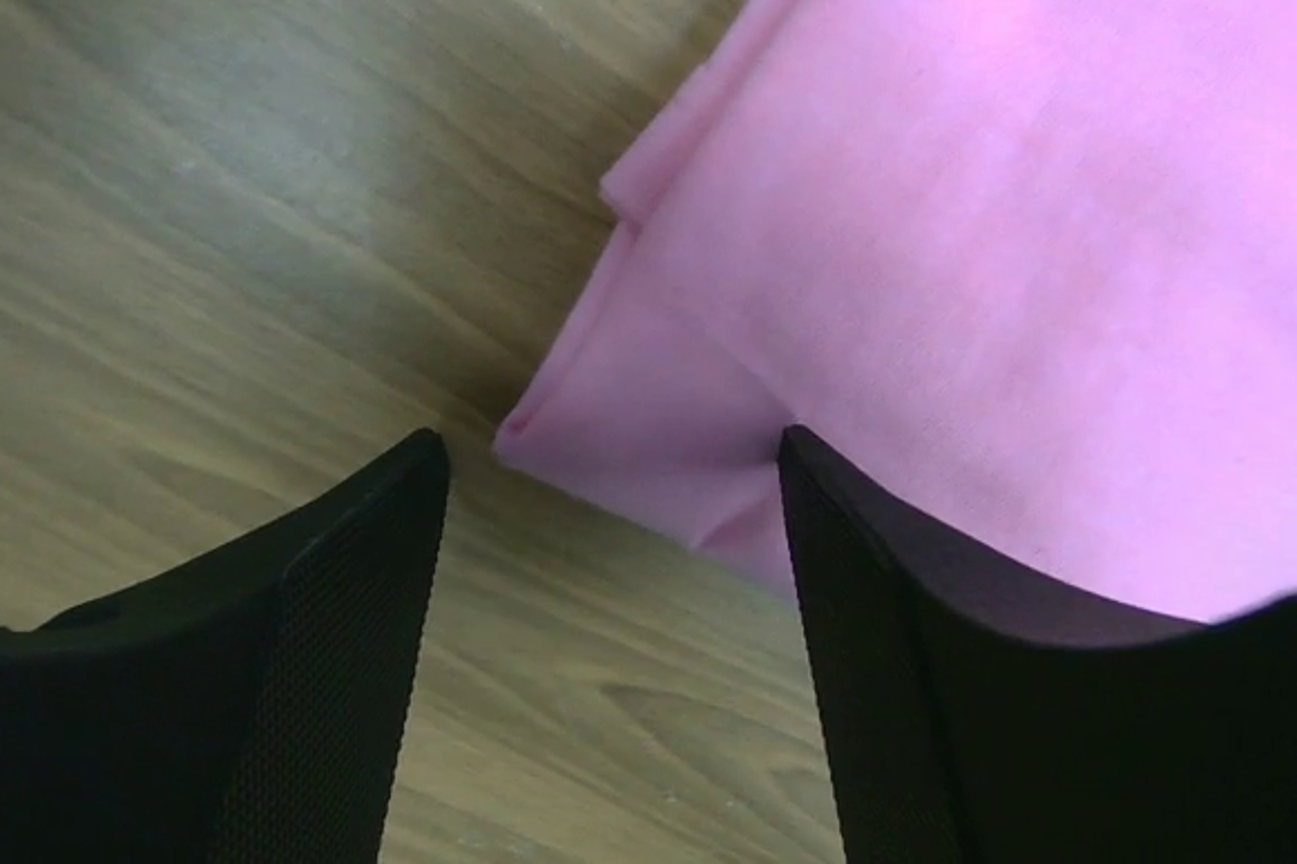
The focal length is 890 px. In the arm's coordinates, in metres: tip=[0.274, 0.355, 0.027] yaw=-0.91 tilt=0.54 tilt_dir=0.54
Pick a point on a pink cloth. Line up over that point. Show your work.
Pink cloth: at (990, 206)
Going straight down, the gripper lands at: (608, 432)
Gap right in the picture: about 0.058 m
Gap up in the picture: about 0.041 m
Picture right, in the arm's axes = (cos(yaw), sin(yaw)) = (cos(-0.91), sin(-0.91)) = (0.614, -0.790)
Picture up, in the arm's axes = (-sin(yaw), cos(yaw)) = (0.790, 0.614)
Move = gap right * picture right + gap up * picture up = 0.058 * (0.614, -0.790) + 0.041 * (0.790, 0.614) = (0.068, -0.021) m
Target = tip + move = (0.274, 0.355) + (0.068, -0.021) = (0.342, 0.334) m
Length of the move = sqrt(0.068^2 + (-0.021)^2) = 0.071 m
Lined up before the move (within 0.02 m)? 0.071 >= 0.02, so no
